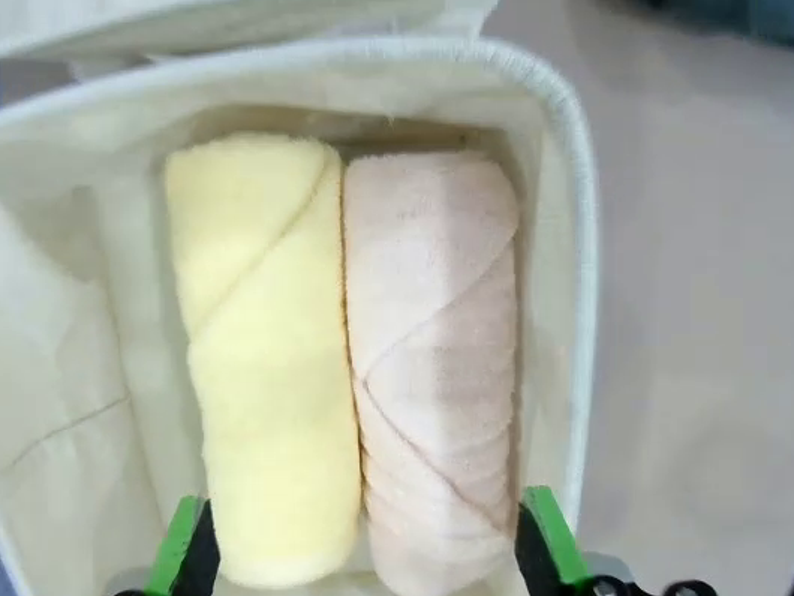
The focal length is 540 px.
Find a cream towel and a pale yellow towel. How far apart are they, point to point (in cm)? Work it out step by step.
Cream towel: at (433, 393), depth ≈ 22.6 cm
Pale yellow towel: at (267, 408), depth ≈ 22.9 cm
Offset across the image ≈ 7.1 cm
Depth offset = 22.9 - 22.6 = 0.3 cm
Straight-line distance = √(offset across the image² + depth offset²) = √(7.1² + 0.3²) = 7.1 cm
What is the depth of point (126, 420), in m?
0.281
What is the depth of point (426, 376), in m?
0.224
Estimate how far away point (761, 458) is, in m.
0.319
